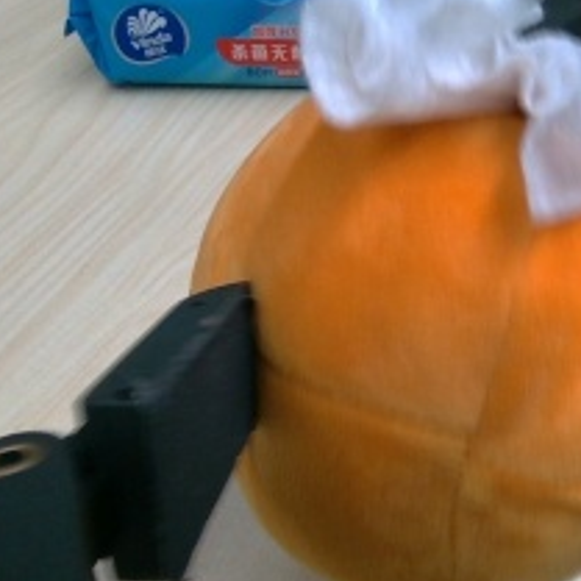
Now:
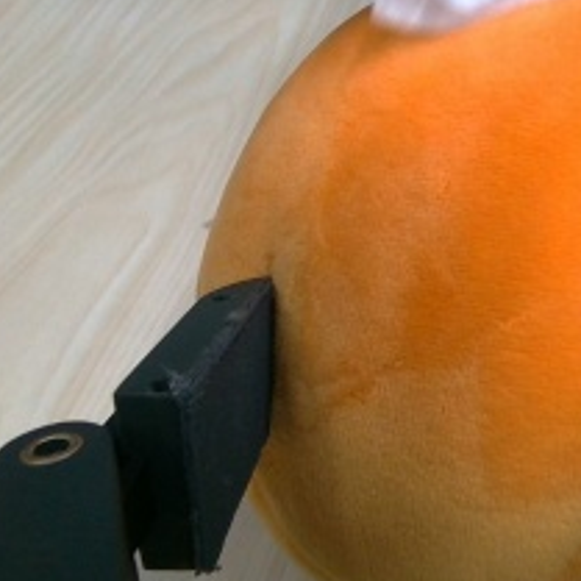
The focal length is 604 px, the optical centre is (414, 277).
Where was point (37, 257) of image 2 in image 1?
[82, 381]
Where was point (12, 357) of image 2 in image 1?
hidden
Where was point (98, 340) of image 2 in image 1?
hidden
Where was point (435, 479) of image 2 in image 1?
out of view
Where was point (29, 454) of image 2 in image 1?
on the gripper
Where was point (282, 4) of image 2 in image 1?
hidden
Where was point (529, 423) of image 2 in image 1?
out of view
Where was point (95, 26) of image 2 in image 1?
[157, 150]
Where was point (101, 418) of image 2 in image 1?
hidden
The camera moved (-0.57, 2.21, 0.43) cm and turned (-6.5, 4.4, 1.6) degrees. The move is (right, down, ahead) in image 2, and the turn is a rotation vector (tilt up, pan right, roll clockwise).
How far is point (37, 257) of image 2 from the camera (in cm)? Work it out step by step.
Same point in image 1: (82, 381)
Lens distortion: small
Corrected for the turn = (82, 381) rotated by (6.5, -4.4, -1.6) degrees = (26, 325)
Parallax in y = 325 - 257 = 68 px
Pixels from centre = 325 - 277 = 48 px
Depth = (focal length * move down - pixels from centre * move ahead) / parallax = (604 * 2.21 - 48 * 0.43) / 68 = (1334.84 - 20.64) / 68 = 1314.2 / 68 = 19.3 cm
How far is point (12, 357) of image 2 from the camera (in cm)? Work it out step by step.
Same point in image 1: hidden, so can't triangulate
Estimated depth ≈ 16.9 cm
